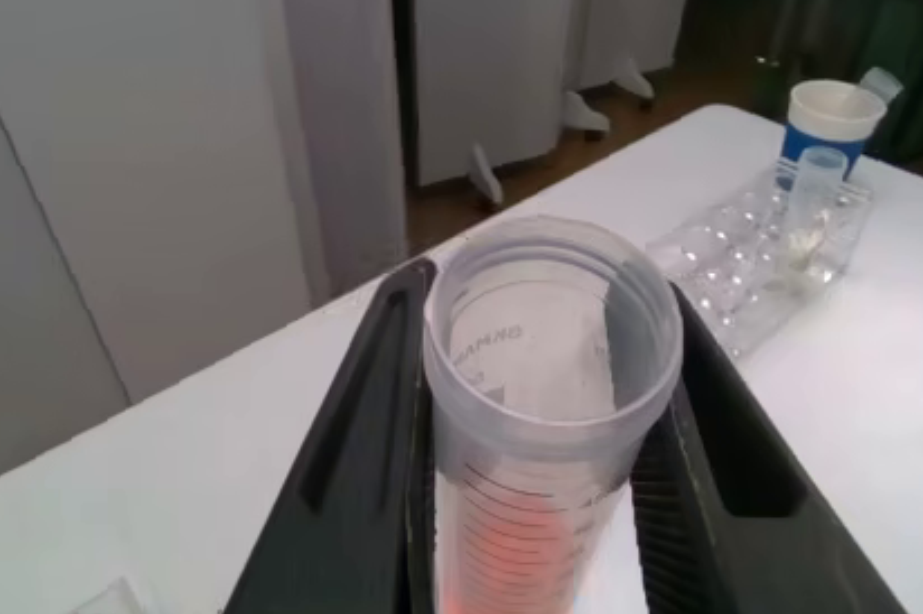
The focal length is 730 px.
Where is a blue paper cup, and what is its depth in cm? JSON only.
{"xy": [836, 113], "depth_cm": 63.2}
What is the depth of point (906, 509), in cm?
42.7
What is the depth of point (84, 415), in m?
1.325
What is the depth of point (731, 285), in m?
0.482
